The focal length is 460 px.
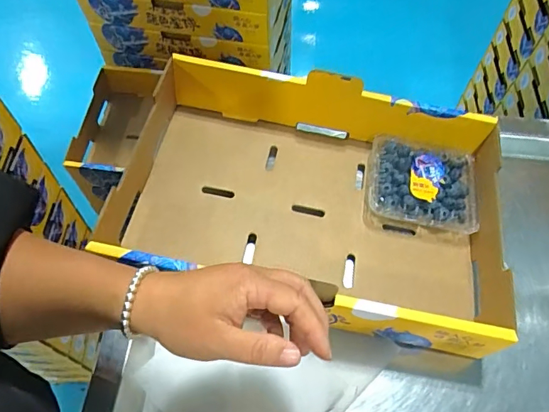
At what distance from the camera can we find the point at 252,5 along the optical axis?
84.0cm

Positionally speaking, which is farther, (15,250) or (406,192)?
(406,192)

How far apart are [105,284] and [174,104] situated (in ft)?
1.147

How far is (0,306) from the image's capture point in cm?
30.3

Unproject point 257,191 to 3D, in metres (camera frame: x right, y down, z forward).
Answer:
(-0.020, -0.017, 0.546)

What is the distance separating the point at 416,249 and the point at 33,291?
1.286 ft

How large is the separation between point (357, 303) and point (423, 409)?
13.9cm

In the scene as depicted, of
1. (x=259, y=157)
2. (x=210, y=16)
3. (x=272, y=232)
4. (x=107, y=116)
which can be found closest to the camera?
(x=272, y=232)

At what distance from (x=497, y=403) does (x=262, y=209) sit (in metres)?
0.312

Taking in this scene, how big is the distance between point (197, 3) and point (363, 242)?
0.607m

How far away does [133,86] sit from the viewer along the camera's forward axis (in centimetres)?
105.7

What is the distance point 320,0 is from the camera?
250.9 cm

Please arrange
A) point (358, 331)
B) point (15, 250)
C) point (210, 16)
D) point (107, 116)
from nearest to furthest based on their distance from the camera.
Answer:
point (15, 250)
point (358, 331)
point (210, 16)
point (107, 116)

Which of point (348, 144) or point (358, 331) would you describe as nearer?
point (358, 331)

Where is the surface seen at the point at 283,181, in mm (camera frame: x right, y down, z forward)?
(11, -30, 557)

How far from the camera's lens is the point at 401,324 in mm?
415

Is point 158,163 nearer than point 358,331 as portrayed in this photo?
No

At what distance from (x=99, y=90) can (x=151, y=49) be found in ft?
0.531

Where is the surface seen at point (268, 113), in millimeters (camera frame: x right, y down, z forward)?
(-8, -117, 580)

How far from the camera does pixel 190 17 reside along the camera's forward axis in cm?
90.2

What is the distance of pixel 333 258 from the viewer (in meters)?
0.507

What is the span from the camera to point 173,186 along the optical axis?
541mm

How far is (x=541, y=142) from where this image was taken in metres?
0.592
